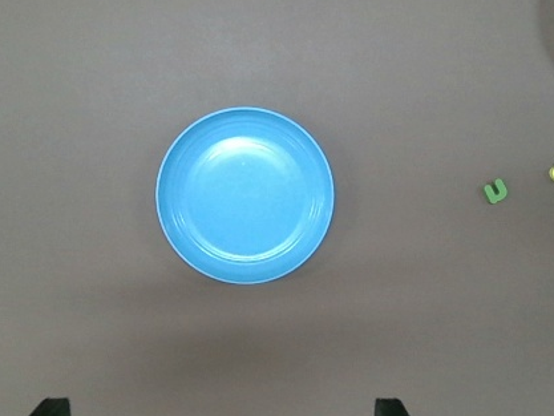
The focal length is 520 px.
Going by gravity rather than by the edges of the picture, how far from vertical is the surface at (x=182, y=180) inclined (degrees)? 68°.
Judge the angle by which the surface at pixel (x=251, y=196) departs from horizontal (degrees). 0°.
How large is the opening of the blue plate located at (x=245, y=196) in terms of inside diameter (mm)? 185 mm.
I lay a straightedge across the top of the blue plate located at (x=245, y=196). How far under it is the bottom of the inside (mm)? 19 mm.
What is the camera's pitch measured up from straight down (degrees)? 7°.
